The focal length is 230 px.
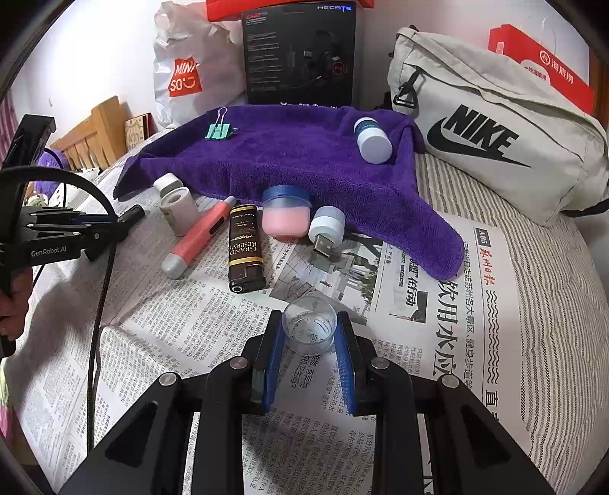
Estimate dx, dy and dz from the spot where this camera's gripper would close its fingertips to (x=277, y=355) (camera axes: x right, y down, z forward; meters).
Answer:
(-0.014, 0.002, -0.042)

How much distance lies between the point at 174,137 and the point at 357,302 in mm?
344

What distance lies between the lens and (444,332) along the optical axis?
4.68 inches

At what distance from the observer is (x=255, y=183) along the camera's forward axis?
0.177 metres

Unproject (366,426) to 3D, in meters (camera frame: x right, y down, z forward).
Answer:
(0.026, 0.075, 0.083)

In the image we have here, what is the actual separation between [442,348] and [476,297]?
0.049 m

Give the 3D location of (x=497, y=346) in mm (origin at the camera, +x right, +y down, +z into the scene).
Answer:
(120, 56, 106)

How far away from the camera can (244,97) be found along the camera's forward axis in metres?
0.389

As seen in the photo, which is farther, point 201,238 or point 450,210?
point 450,210

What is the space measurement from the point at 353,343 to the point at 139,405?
0.267 ft

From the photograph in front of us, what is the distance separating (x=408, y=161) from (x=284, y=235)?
0.129 metres

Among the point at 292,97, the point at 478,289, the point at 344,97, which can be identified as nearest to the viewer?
the point at 478,289

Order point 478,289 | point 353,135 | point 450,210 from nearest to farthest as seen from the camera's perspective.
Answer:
point 478,289
point 450,210
point 353,135

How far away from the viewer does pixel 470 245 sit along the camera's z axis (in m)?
0.158

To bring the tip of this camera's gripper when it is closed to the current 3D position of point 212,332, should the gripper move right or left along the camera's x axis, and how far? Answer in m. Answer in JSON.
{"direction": "left", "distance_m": 0.057}

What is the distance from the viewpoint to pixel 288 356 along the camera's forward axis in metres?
0.113

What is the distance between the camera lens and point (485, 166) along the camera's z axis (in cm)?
21.3

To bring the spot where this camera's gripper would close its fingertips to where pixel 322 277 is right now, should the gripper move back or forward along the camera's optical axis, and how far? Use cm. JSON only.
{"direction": "forward", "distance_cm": 2.0}

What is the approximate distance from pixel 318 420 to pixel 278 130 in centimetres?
35.0

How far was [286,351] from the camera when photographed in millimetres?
116

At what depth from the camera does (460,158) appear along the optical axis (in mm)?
236

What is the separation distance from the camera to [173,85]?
0.306 m

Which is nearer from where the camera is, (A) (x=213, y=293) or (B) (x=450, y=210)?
(A) (x=213, y=293)

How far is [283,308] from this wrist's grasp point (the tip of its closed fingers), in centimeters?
1.8

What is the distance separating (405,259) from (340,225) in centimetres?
5.3

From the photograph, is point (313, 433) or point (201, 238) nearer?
point (313, 433)

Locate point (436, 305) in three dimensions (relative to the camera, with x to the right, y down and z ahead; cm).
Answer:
(8.0, 2.9, 13.1)
